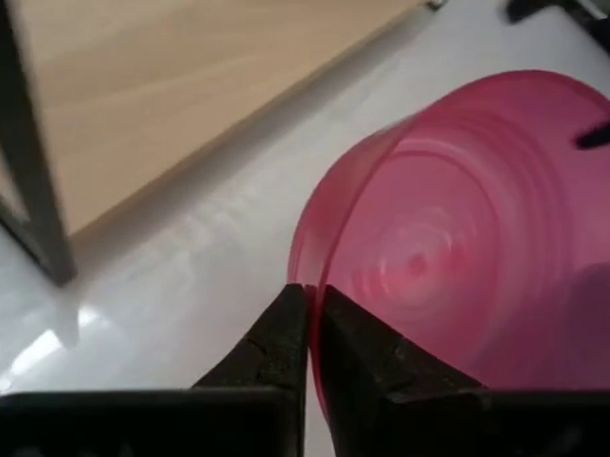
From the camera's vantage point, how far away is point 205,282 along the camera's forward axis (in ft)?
0.725

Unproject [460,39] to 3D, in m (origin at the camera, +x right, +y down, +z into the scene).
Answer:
(0.147, -0.180, 0.420)

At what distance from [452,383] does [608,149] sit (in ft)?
0.377

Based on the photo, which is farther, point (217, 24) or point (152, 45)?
point (217, 24)

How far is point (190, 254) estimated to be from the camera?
0.223m

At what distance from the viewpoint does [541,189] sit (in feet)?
0.490

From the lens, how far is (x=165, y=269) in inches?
8.44

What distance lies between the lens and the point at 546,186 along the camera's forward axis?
14.8 centimetres

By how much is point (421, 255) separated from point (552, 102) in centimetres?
5.9

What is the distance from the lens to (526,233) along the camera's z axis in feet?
0.515

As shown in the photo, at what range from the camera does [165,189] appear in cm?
23.1

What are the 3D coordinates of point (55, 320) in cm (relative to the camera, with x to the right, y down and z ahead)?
(-11.2, 4.2, 18.4)

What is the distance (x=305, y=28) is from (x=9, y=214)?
7.52 inches

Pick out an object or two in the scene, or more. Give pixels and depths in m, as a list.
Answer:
- magenta bowl (495, 239): 0.158 m

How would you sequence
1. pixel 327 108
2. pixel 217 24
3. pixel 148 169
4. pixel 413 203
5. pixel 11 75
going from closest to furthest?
pixel 11 75 → pixel 413 203 → pixel 148 169 → pixel 217 24 → pixel 327 108

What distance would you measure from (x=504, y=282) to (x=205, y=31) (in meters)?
0.187

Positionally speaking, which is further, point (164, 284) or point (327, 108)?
point (327, 108)

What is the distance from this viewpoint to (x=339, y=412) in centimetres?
8.1
